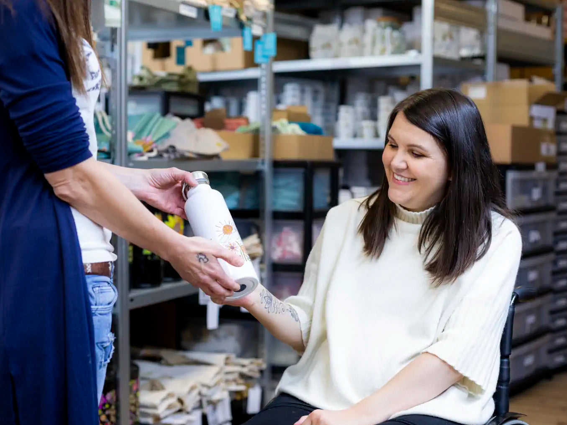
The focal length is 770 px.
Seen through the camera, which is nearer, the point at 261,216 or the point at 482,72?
the point at 261,216

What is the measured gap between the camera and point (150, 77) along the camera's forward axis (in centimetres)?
346

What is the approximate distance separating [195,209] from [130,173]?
197 millimetres

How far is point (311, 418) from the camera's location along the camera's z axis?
61.7 inches

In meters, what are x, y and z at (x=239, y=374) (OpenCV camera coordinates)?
(-0.19, 0.70, 3.32)

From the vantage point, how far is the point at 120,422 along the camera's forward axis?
97.7 inches

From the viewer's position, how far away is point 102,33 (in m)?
2.49

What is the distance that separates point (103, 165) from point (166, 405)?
164 centimetres

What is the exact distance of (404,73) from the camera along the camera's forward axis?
4346 mm

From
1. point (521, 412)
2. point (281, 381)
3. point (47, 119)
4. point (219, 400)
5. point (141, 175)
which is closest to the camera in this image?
point (47, 119)

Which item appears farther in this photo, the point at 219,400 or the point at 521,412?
the point at 521,412

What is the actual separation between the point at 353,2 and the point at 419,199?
2.90 metres

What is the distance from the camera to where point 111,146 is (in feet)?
8.12

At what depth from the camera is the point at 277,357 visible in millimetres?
3603

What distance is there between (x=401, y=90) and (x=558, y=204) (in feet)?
3.91

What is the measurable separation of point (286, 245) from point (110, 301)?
2.27 metres

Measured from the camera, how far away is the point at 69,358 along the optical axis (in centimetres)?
117

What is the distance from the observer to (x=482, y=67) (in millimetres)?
4353

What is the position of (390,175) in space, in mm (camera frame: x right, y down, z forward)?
(255, -88, 1831)

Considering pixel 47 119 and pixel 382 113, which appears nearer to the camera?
pixel 47 119

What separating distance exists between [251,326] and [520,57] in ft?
8.73

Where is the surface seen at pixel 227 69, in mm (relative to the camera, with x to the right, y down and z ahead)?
(-279, -716, 3845)

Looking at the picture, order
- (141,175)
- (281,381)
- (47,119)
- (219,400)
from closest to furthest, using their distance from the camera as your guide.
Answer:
(47,119) < (141,175) < (281,381) < (219,400)
